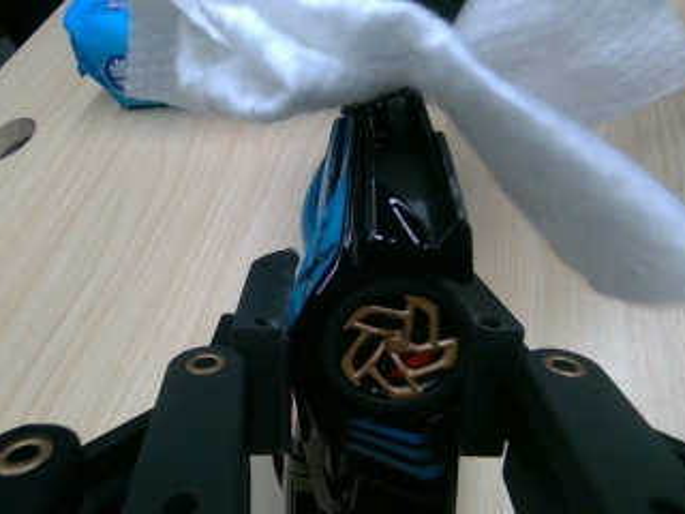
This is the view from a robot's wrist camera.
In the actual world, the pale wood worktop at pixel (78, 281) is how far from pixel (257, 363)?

221 millimetres

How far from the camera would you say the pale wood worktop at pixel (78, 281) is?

251 millimetres

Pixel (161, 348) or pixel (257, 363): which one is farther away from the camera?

pixel (161, 348)

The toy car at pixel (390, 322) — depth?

81 millimetres

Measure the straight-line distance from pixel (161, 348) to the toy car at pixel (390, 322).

170 millimetres

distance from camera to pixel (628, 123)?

245 millimetres

